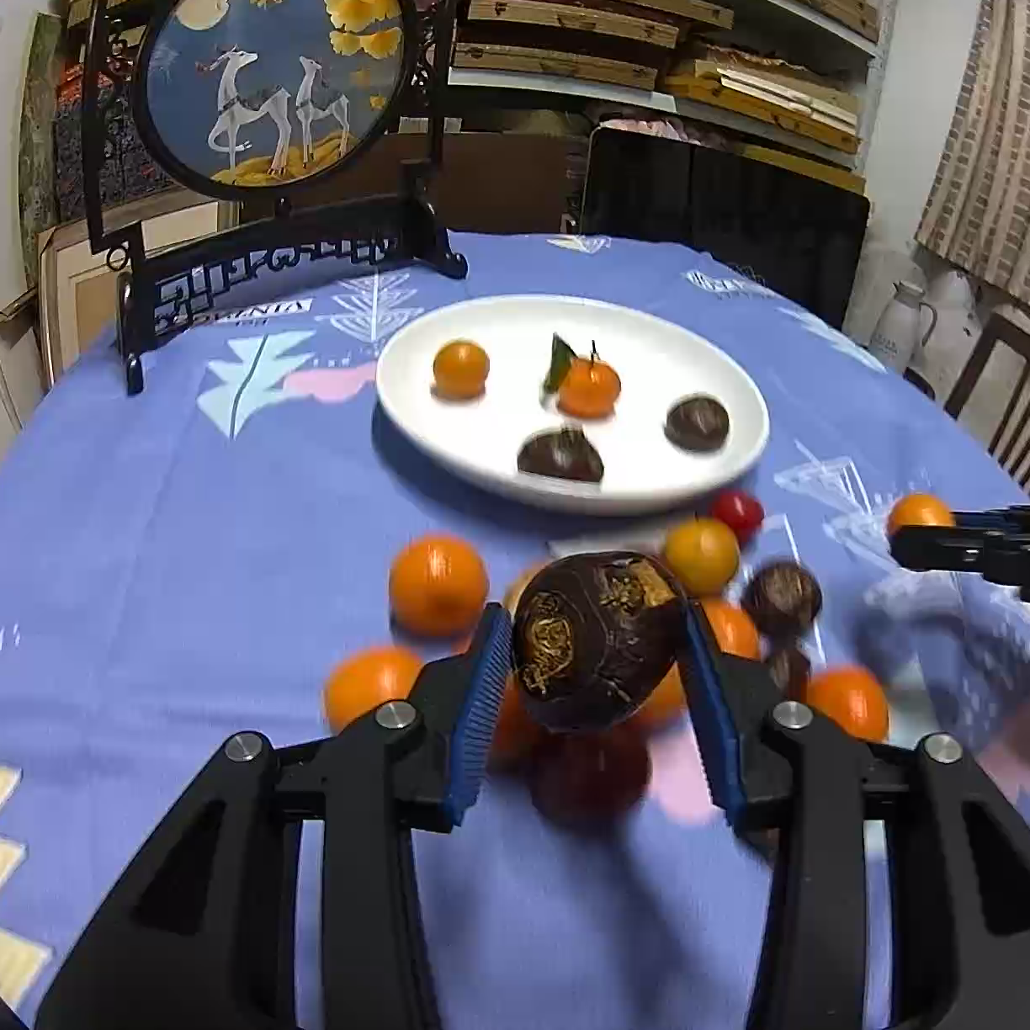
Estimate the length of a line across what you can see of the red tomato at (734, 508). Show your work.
Actual span ≈ 2.8 cm
Opposite edges: (721, 495), (758, 531)
Apparent span = √((758 - 721)² + (531 - 495)²) = 52 px
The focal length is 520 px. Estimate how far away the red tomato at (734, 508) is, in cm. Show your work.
Distance from the camera = focal length · actual span / apparent span = 520 · 2.8 / 52 = 28.0 cm
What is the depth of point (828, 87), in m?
1.207
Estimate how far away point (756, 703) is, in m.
0.080
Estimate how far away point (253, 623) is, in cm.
18.9
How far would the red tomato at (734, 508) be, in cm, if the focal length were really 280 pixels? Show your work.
Distance from the camera = focal length · actual span / apparent span = 280 · 2.8 / 52 = 15.1 cm
